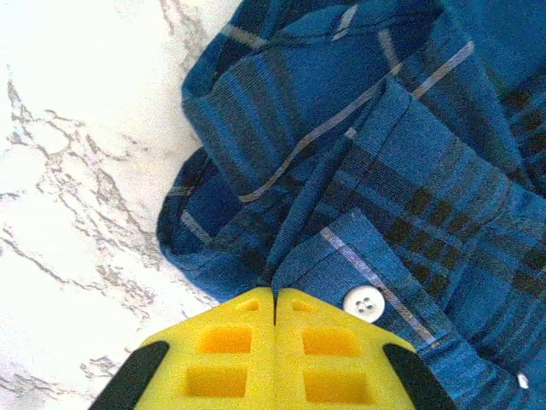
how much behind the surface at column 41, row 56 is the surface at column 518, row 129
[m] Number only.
0.028
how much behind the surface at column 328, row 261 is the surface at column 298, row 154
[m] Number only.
0.021
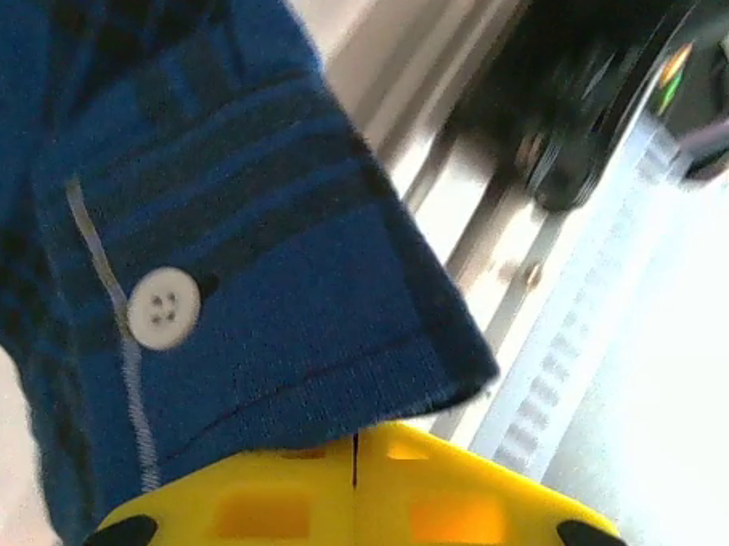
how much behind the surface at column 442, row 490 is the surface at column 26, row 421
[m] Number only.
0.116
